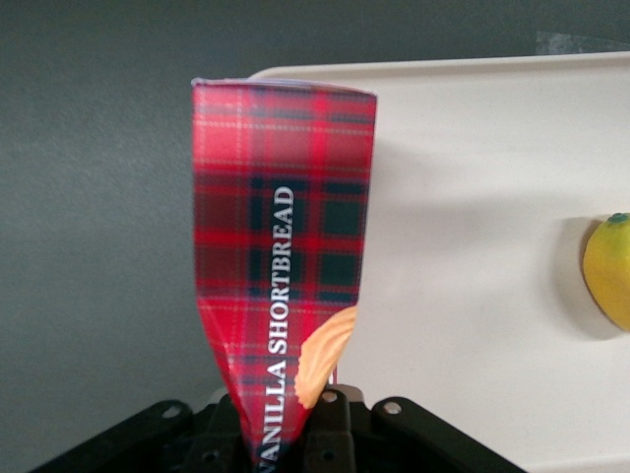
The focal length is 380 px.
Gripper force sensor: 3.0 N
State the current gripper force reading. 3.0 N
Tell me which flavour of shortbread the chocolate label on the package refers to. The label says vanilla, not chocolate.
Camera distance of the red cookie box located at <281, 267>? 9.1 cm
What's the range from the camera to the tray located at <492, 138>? 21.8 cm
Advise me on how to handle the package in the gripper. Grip gently to avoid crushing it.
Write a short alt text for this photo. A robot gripper holds a tartan package beside a white tray with a yellow object on it.
